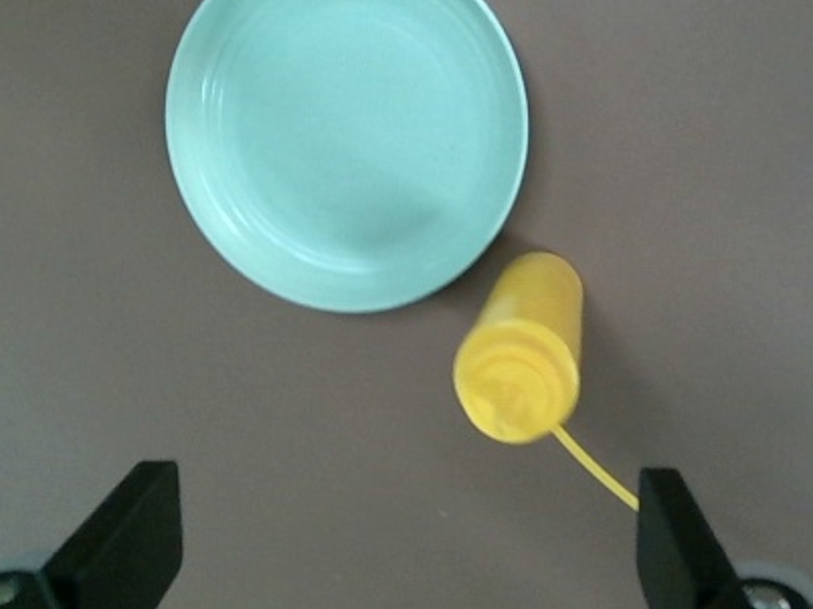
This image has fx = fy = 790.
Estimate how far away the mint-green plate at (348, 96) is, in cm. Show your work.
Physical size ~ 19.7 cm
Edges: (166, 121), (526, 121)
Size in pixels = 526 - 166 = 360 px
Distance from the camera = focal length * physical size / size in pixels = 790 * 19.7 / 360 = 43.2 cm
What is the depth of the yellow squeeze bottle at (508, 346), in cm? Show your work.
Physical size ~ 4.6 cm
Edges: (463, 345), (580, 349)
Size in pixels = sqrt((580 - 463)**2 + (349 - 345)**2) = 117 px
Distance from the camera = focal length * physical size / size in pixels = 790 * 4.6 / 117 = 31.1 cm
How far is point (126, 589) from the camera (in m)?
0.126
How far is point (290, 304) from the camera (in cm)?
45.9
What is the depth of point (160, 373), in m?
0.480
